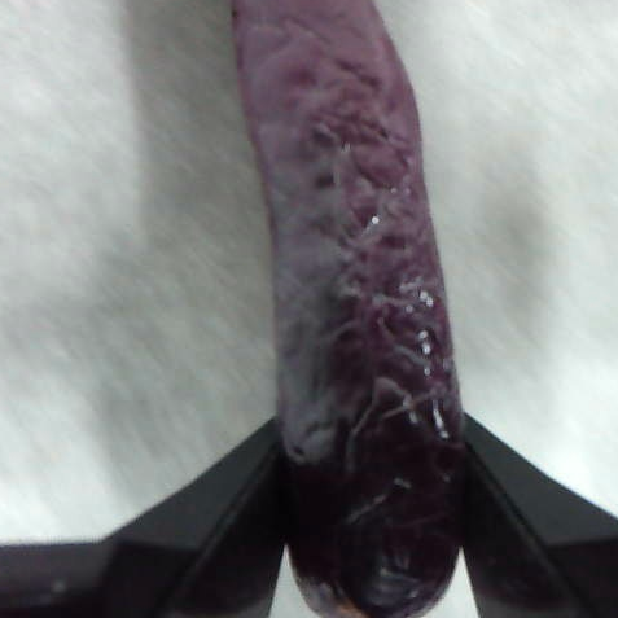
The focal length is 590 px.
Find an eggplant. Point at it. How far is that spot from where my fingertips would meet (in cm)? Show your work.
Where the fingertips would meet: pixel (370, 426), depth ≈ 13.3 cm
Eggplant: pixel (355, 307), depth ≈ 9.7 cm
Forward = object depth - fingertip depth = 9.7 - 13.3 = -3.6 cm
Right of the fingertips ≈ -0.3 cm
Down from the fingertips ≈ -2.7 cm
Total distance = √(forward² + right² + down²) = √((-3.6)² + (-0.3)² + (-2.7)²) = 4.5 cm
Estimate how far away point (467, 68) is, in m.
0.147
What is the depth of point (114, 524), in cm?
14.8
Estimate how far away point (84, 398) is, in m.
0.145
